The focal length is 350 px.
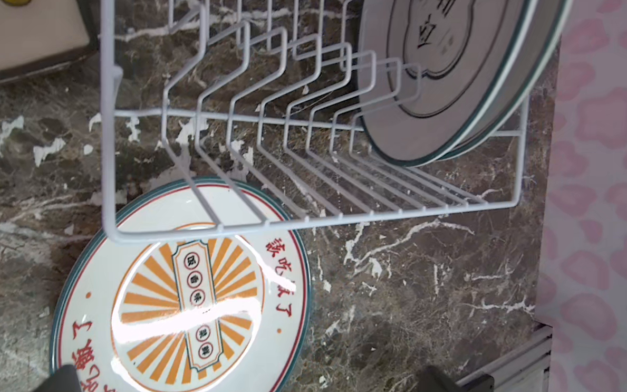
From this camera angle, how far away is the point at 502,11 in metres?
0.207

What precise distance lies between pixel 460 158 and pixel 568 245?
0.372 metres

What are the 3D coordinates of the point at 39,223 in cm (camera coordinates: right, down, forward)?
(-17.4, 1.7, 19.8)

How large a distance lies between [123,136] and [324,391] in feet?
1.026

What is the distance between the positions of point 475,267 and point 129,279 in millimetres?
478

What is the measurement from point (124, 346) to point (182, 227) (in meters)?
0.087

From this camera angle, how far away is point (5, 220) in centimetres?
18.6

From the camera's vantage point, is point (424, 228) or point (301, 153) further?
point (424, 228)

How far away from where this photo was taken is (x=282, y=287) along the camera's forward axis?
12.20 inches

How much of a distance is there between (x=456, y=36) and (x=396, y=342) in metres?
0.332

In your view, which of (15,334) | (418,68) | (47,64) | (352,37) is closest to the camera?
(47,64)

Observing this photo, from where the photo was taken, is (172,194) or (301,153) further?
(301,153)

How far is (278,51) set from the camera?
11.38 inches

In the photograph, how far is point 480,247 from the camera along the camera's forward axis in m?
0.556

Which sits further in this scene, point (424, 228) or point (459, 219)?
point (459, 219)

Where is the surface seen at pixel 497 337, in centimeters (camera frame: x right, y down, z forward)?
(27.5, 20.5, 62.4)

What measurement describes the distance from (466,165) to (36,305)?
19.42 inches

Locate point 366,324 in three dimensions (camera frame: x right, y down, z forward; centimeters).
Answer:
(5.4, 13.3, 41.7)

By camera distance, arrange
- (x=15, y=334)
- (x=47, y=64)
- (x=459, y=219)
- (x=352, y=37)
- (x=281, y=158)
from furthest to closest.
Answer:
(x=459, y=219), (x=352, y=37), (x=281, y=158), (x=15, y=334), (x=47, y=64)

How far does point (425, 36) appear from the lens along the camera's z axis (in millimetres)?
272

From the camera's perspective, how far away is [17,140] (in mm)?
185

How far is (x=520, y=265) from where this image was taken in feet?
2.115

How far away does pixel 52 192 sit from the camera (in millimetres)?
201
